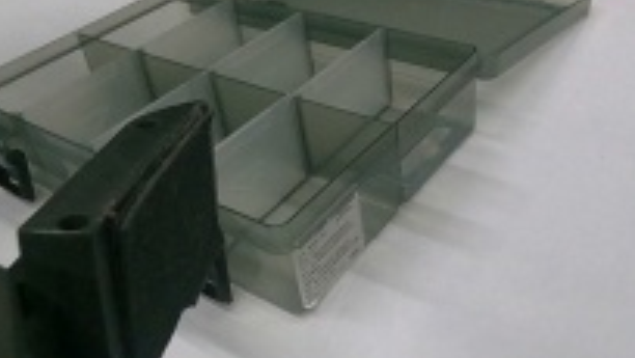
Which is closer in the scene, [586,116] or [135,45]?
[586,116]

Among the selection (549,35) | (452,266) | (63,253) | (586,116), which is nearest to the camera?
(63,253)

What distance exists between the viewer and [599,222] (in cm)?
24.6

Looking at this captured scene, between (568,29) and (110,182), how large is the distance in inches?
13.45

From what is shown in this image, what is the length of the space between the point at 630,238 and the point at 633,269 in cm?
1.5

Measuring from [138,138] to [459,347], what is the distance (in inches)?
5.95

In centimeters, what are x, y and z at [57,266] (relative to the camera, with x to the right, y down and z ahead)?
(-2.6, 0.9, 7.2)

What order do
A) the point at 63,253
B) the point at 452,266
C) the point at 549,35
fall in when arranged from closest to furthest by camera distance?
the point at 63,253
the point at 452,266
the point at 549,35

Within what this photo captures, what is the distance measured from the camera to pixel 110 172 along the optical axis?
8.2 centimetres

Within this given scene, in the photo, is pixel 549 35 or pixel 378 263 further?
pixel 549 35

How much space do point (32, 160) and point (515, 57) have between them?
0.224m

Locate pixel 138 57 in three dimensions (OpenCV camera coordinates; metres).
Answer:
(-0.082, -0.057, 0.320)

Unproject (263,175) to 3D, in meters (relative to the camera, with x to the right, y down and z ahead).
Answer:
(-0.020, -0.002, 0.267)

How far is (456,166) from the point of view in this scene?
0.931ft

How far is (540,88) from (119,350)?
0.937 feet

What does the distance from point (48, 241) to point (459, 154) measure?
0.238m

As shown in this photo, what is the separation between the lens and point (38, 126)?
274 mm

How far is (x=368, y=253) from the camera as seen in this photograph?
0.251 meters

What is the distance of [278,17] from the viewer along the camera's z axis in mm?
345

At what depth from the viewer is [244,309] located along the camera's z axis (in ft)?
0.783

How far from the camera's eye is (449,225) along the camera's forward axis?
257mm

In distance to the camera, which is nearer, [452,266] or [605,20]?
[452,266]

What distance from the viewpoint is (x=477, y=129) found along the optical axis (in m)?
0.303
